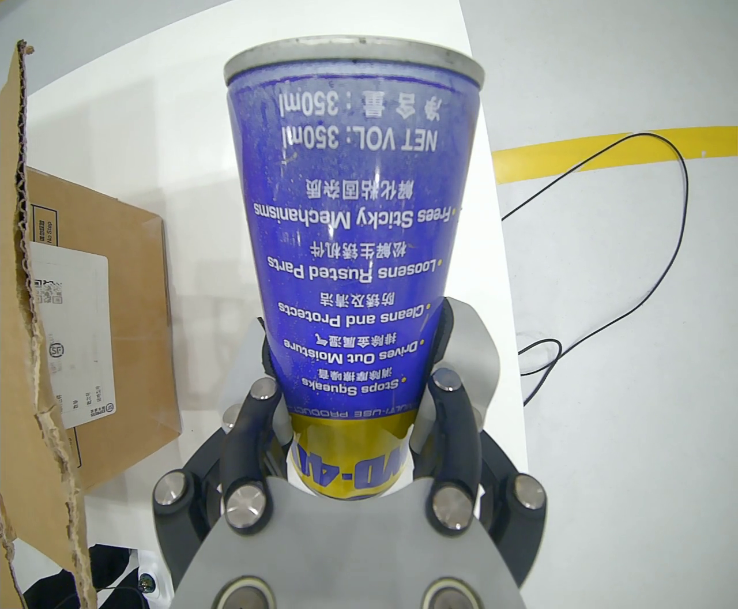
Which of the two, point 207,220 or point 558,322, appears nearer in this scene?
point 207,220

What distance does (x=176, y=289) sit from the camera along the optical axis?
0.293 m

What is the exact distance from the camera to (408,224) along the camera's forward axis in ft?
0.214

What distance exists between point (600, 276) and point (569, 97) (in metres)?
0.571

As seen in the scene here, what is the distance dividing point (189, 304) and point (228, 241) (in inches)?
3.08

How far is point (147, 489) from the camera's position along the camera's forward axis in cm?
31.1

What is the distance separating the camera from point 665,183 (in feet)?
2.520

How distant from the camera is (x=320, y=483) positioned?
104 mm

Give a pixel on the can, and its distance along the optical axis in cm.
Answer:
(358, 220), 6.3 cm

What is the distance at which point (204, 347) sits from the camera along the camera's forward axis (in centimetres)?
29.2

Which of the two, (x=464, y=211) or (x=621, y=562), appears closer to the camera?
(x=464, y=211)

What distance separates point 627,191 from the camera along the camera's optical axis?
2.568ft

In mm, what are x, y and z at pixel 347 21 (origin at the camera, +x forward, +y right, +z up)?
(257, -18, 295)

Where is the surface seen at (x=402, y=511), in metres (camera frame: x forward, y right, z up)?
(0.060, 0.008, -0.043)

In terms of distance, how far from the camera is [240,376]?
9.4 centimetres

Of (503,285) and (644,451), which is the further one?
(644,451)

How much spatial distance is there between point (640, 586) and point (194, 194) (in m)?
1.573

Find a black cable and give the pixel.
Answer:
(677, 248)

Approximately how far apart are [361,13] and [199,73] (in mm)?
183
